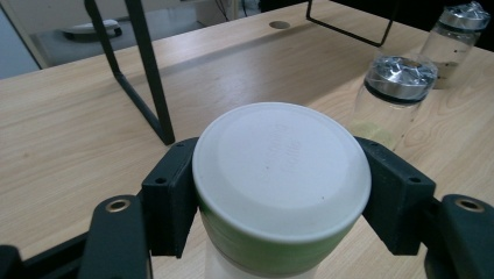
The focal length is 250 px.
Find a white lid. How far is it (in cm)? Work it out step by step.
Pixel: (281, 169)
Opposite edges: (194, 160), (369, 184)
Span in pixels = sqrt((369 - 194)^2 + (184 - 160)^2) = 177 px
Real span: about 5.6 cm
Distance = focal length * real span / span in pixels = 250 * 5.6 / 177 = 7.9 cm
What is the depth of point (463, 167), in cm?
32.1
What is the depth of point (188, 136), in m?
0.363
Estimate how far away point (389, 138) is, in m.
0.298
